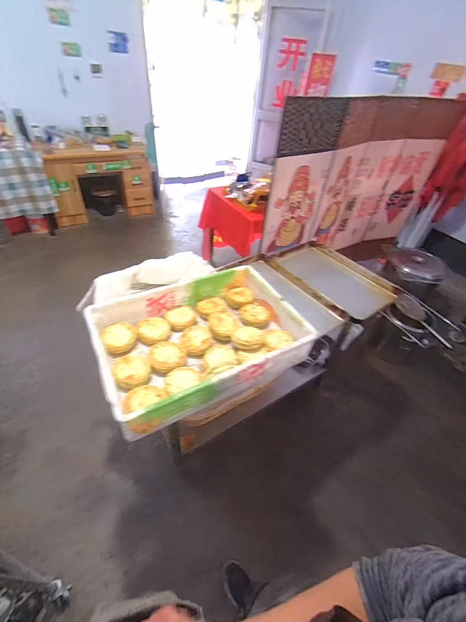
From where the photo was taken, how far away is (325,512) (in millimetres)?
1485

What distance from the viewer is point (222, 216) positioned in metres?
2.485

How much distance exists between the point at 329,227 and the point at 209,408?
171.5cm

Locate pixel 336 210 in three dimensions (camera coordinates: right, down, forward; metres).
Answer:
(0.809, -0.784, 2.208)

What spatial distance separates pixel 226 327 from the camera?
0.931m

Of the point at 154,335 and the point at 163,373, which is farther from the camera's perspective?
the point at 154,335

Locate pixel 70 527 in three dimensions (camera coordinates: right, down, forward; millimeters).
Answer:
(-767, 1023, 1340)

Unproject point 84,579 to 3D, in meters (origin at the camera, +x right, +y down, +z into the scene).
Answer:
(-0.624, 1.125, 1.190)

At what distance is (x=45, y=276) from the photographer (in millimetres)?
2236

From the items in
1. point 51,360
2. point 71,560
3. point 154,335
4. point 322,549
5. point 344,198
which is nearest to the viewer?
point 154,335

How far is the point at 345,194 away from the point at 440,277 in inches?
39.12

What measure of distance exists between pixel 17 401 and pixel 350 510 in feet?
6.500

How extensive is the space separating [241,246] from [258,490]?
1.731m

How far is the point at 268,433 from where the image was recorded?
67.13 inches

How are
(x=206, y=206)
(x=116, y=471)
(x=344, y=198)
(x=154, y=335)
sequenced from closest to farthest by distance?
1. (x=154, y=335)
2. (x=116, y=471)
3. (x=344, y=198)
4. (x=206, y=206)

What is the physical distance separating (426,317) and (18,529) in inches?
103.97

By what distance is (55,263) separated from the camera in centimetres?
240.0

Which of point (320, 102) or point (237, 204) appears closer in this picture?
point (320, 102)

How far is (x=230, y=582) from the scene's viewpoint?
1.176 metres

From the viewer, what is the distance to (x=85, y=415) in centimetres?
171.3

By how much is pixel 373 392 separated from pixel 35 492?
2125 millimetres

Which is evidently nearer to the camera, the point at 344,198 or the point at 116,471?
the point at 116,471

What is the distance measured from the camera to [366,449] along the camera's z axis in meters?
1.894
